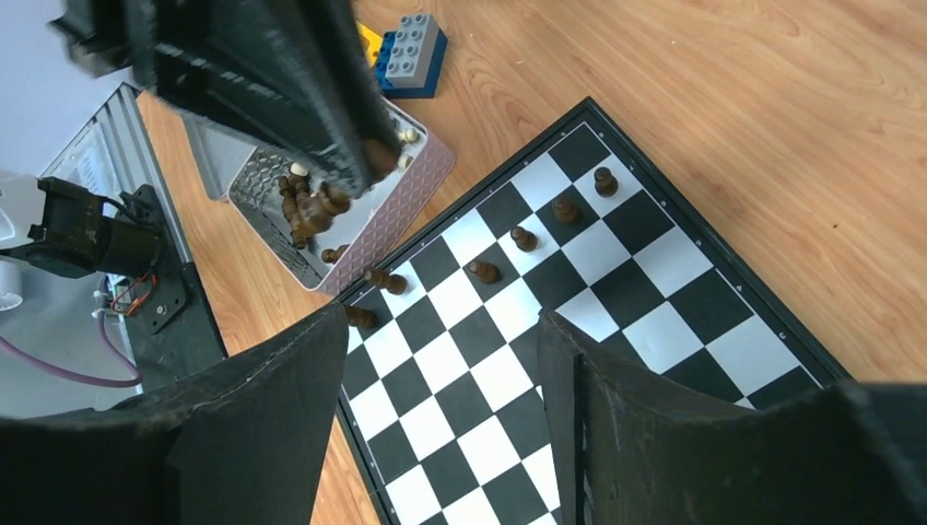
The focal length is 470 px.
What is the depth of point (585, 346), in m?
0.105
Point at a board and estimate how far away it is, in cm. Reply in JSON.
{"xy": [635, 270], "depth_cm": 31.9}
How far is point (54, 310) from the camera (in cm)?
63.9
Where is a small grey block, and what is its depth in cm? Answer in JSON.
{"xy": [417, 33], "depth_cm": 42.1}
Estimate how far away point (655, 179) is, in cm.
32.5
